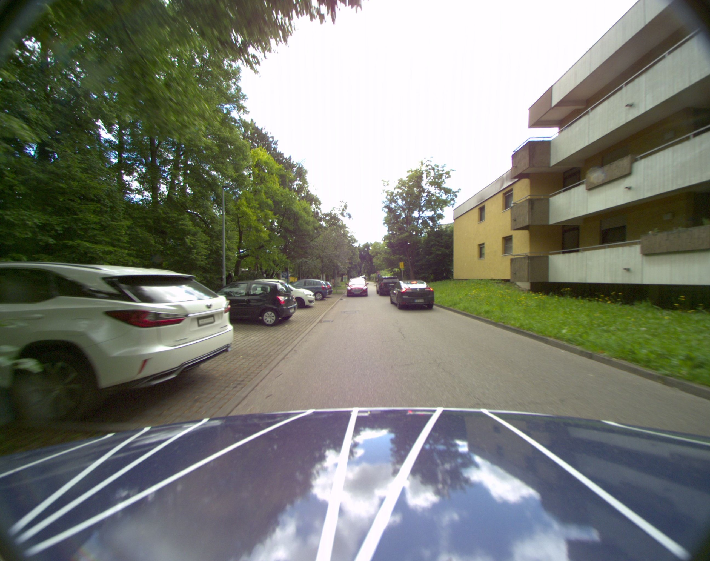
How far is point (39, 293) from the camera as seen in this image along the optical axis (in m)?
2.60

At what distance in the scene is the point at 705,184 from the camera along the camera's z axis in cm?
647

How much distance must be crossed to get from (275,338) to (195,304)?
12.3 feet

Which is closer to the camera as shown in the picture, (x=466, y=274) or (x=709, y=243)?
(x=709, y=243)

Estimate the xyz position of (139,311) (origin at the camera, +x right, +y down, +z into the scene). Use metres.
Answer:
(-2.44, 0.32, 2.81)

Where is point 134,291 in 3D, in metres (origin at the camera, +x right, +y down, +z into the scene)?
(-2.60, 0.09, 2.92)

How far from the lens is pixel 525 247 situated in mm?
13404

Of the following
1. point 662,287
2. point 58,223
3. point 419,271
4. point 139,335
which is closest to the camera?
point 139,335

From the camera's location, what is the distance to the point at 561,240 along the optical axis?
42.5 ft

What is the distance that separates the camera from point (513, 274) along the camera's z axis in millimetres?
13013

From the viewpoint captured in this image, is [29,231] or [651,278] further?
[29,231]

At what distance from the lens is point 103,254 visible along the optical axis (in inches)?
456

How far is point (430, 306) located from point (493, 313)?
3651 mm

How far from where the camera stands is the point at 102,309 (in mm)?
2723

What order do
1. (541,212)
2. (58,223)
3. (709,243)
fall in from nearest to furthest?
(709,243), (58,223), (541,212)

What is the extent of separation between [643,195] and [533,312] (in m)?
4.94

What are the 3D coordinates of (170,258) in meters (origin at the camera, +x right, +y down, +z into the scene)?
(-11.39, -1.53, 15.25)

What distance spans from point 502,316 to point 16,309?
9.75m

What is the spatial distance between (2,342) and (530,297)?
14.4m

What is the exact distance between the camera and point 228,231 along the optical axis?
16.7m

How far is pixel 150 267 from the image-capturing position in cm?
1498

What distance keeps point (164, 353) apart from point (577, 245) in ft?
56.7

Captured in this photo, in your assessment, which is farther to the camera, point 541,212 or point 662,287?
point 541,212
